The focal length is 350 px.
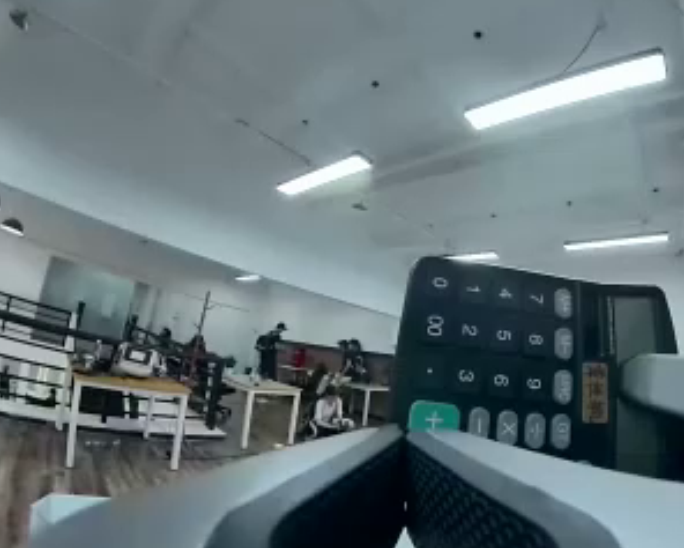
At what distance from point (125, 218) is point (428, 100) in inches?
133.04

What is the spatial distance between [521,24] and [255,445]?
4988 mm

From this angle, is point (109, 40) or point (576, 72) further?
point (109, 40)

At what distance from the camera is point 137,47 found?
2.861m

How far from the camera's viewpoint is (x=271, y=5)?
231.9 cm

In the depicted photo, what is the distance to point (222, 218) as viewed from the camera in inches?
173.83

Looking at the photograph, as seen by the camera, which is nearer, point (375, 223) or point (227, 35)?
point (227, 35)

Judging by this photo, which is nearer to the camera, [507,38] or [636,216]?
[507,38]

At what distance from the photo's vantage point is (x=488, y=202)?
411.0 centimetres

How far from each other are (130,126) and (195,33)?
149.5 centimetres

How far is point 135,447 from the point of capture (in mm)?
3079

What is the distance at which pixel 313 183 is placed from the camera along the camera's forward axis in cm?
317.9

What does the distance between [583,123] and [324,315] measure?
5.420 meters

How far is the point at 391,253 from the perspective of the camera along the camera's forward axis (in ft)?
21.143

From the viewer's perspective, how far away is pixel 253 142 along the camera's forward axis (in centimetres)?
410.4

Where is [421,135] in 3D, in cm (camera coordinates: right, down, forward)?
(81.0, -146.9, 343.6)

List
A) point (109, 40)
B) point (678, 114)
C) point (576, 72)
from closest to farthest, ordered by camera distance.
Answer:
point (576, 72), point (678, 114), point (109, 40)

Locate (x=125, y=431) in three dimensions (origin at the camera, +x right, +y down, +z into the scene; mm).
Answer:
(-2328, 1650, 3367)

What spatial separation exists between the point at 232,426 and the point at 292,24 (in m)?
4.816

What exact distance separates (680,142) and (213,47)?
14.628ft

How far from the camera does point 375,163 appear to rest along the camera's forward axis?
13.436 ft

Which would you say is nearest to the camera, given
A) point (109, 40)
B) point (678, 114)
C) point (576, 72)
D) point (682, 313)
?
point (576, 72)

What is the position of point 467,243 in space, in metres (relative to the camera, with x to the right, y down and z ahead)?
(2.013, -0.484, 5.330)
